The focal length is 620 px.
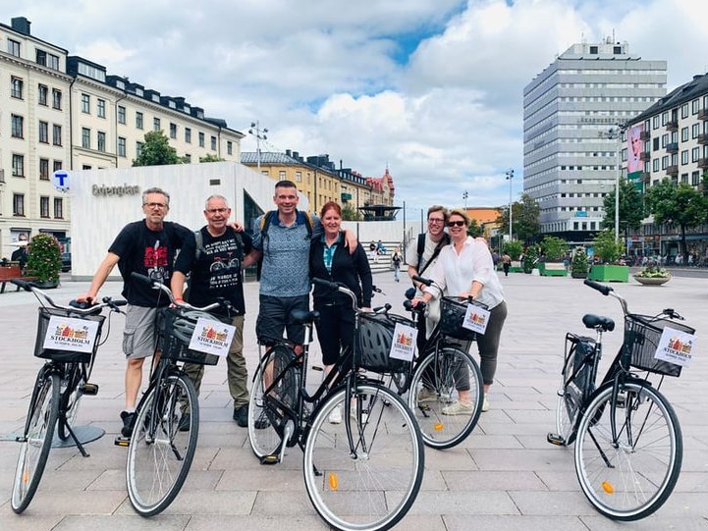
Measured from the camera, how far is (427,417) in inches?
190

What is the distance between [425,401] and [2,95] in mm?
52751

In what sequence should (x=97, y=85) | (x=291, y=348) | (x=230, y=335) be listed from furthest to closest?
(x=97, y=85) → (x=291, y=348) → (x=230, y=335)

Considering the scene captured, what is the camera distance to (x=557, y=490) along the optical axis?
377 centimetres

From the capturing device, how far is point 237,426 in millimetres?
5189

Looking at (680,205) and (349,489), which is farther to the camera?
(680,205)

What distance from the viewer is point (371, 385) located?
10.8 ft

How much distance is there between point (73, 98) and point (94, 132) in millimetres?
3804

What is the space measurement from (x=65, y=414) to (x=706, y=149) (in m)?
78.3

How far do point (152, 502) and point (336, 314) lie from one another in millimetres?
2054

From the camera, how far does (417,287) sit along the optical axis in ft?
17.3

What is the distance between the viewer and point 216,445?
466cm

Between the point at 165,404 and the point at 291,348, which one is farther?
the point at 291,348

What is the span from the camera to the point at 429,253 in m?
5.58

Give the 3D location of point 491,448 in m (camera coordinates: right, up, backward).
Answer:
(1.02, -1.36, -4.62)

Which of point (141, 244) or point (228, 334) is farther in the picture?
point (141, 244)

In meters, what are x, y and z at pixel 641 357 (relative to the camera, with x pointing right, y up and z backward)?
(1.58, -0.51, -3.42)

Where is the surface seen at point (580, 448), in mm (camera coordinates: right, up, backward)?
(1316, -1060, -3602)

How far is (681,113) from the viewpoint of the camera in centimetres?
7548

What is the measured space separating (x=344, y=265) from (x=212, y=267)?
1018 millimetres

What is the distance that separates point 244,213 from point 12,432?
21403mm

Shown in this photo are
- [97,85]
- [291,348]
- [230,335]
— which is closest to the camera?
[230,335]

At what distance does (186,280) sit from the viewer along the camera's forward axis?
17.2 ft
